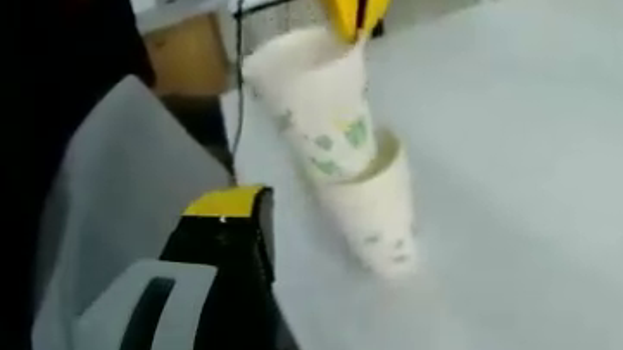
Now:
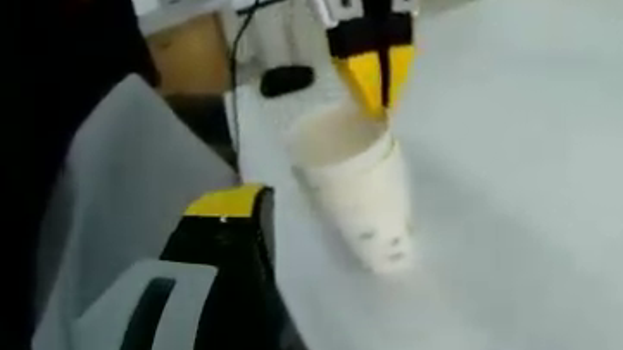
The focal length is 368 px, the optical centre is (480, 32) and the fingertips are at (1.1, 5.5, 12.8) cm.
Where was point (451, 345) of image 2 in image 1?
[448, 348]
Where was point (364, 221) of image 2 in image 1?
[369, 224]
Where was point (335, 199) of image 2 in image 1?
[337, 198]
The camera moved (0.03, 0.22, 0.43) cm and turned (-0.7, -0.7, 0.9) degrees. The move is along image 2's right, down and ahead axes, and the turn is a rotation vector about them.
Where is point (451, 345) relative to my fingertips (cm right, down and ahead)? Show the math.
Same point in image 1: (448, 348)
Lens distortion: too large to triangulate
Depth ≈ 16.6 cm
Right of the camera ≈ -1.8 cm
Down from the camera ≈ 19.5 cm
From the fingertips = (right, down, depth) − fingertips = (-1.8, 19.5, 16.6) − (1.1, 5.5, 12.8) = (-2.9, 14.0, 3.8) cm
Between the fingers? no
